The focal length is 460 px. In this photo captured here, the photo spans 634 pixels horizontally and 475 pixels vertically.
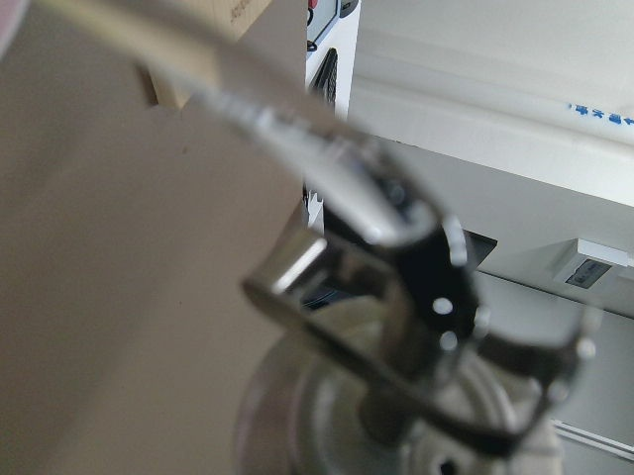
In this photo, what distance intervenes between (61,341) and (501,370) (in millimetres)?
268

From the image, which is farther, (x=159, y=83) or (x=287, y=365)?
(x=159, y=83)

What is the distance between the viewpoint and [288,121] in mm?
187

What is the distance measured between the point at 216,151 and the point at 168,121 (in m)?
0.093

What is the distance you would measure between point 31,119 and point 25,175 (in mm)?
28

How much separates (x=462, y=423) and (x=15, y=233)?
235 mm

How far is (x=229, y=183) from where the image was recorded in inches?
18.93

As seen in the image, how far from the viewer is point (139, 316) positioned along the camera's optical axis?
384 millimetres

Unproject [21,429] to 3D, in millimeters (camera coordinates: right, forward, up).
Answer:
(-185, 284, -121)

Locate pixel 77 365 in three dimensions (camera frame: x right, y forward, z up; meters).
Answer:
(-0.169, 0.322, -0.091)

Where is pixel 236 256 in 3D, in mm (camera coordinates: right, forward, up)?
(-103, 578, -26)

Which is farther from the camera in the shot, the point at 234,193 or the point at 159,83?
the point at 234,193

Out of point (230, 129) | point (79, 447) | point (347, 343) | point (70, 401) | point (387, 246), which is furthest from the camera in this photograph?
point (230, 129)

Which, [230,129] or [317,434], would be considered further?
[230,129]

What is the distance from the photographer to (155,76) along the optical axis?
0.298 meters

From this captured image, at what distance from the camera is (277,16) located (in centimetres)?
46.8

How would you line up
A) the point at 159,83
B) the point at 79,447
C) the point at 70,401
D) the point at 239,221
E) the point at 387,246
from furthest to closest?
the point at 239,221 → the point at 79,447 → the point at 70,401 → the point at 159,83 → the point at 387,246

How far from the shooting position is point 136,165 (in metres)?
0.317

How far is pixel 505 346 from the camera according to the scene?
0.235 metres

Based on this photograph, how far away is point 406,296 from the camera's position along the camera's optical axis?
7.69 inches

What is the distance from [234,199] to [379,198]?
1.145 ft

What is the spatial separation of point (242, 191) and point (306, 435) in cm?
35.9

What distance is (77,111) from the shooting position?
25.0cm
